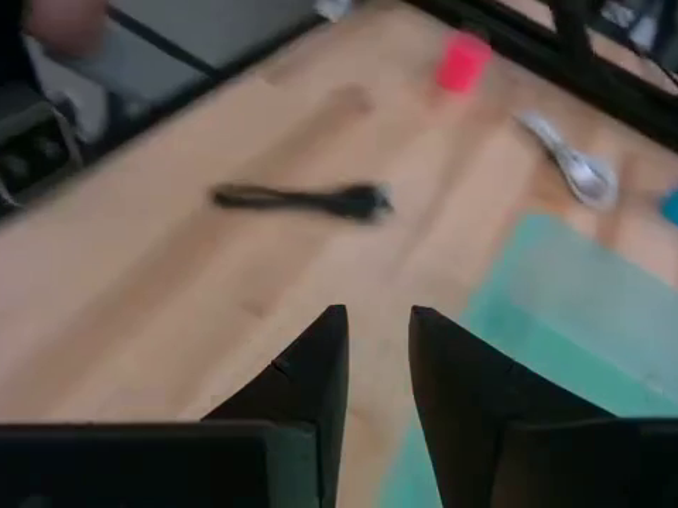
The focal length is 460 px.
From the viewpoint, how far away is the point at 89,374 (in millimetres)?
215

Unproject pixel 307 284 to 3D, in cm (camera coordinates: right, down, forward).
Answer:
(-1.8, 1.8, 27.0)

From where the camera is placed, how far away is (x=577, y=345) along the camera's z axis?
0.29 metres

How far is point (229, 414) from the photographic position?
0.06m

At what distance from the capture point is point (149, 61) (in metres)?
0.34

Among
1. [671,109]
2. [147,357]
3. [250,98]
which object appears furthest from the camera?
[671,109]

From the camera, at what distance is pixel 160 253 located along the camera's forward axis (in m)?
0.26

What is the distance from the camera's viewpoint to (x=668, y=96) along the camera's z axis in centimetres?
46.5

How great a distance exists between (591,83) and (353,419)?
1.405 ft

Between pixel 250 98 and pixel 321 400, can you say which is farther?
pixel 250 98

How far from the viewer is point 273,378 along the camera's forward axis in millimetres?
70

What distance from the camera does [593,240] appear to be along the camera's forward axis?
35.3cm

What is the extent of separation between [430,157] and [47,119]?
255 millimetres

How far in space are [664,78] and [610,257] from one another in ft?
1.04

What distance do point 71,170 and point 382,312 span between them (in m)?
0.20

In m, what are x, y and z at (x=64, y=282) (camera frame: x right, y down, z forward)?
(-0.140, 0.015, 0.236)

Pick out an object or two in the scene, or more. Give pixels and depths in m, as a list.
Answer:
- pink blob (462, 62): 0.405 m

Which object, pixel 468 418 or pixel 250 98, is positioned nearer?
pixel 468 418
